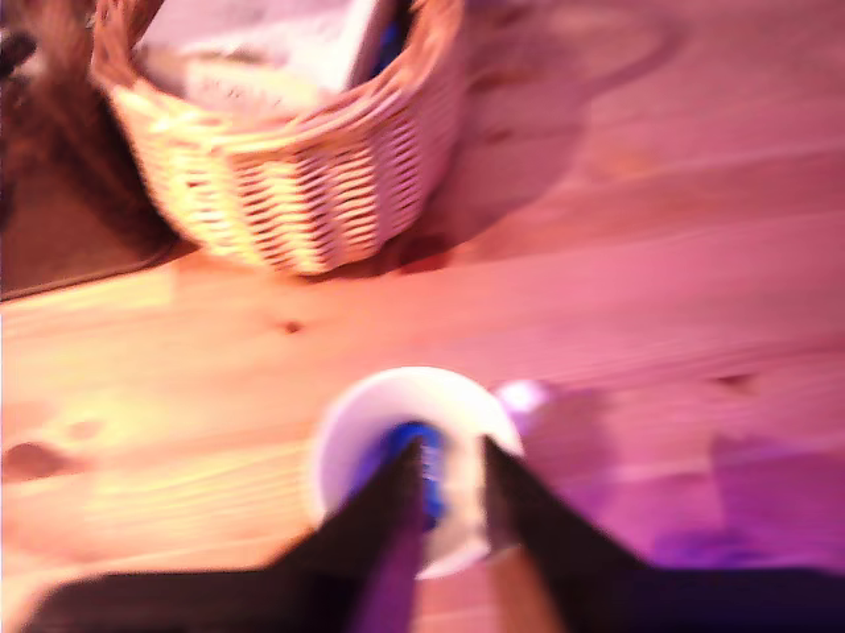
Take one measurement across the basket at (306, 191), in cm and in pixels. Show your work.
Physical span: about 16.8 cm
Opposite edges: (128, 137), (456, 137)
Apparent span = 456 - 128 = 328 px
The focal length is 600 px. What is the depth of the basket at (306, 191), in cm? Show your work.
Distance from the camera = focal length * physical span / apparent span = 600 * 16.8 / 328 = 30.7 cm
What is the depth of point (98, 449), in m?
0.33
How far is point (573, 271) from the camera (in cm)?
36.0
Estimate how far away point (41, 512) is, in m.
0.32
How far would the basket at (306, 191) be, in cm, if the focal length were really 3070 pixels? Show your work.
Distance from the camera = focal length * physical span / apparent span = 3070 * 16.8 / 328 = 157.2 cm
